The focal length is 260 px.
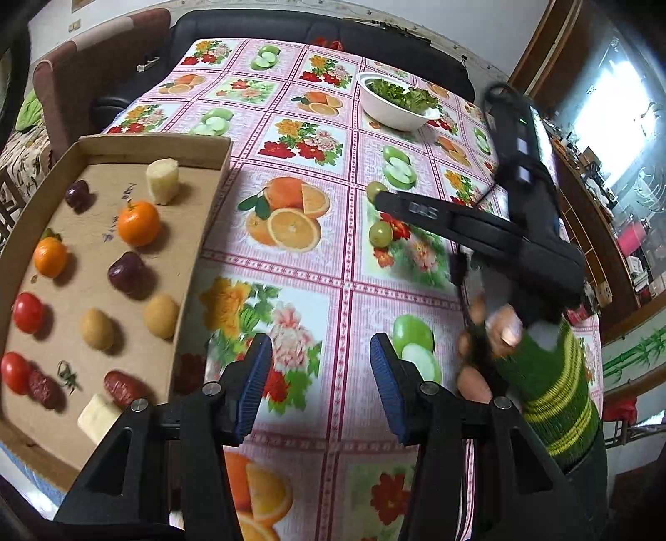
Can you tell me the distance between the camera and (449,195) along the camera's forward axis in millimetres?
303

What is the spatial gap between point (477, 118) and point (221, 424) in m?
0.714

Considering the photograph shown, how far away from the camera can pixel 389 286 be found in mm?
211

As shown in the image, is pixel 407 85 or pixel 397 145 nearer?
pixel 397 145

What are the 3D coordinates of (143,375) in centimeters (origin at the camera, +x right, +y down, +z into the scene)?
(-11.2, 6.5, 12.5)

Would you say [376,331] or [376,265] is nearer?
[376,331]

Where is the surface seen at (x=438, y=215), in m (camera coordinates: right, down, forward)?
(0.060, -0.029, 0.119)

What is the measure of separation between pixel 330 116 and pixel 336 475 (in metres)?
0.411

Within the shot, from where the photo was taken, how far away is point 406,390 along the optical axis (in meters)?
0.079

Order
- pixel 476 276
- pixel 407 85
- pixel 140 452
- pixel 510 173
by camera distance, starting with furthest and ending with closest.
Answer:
pixel 407 85, pixel 476 276, pixel 510 173, pixel 140 452

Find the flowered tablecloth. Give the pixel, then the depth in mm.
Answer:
(291, 291), 188 mm

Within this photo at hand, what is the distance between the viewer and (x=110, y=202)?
17.5 centimetres

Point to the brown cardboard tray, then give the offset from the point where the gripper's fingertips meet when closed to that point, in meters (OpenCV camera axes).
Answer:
(196,258), offset (-0.075, -0.044, 0.013)

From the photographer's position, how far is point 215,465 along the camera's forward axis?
46 millimetres

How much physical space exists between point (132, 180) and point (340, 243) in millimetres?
216

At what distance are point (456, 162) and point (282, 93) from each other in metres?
0.306

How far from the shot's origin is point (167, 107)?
0.268m

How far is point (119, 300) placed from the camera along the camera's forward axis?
0.141m

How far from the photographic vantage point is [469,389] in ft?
0.425
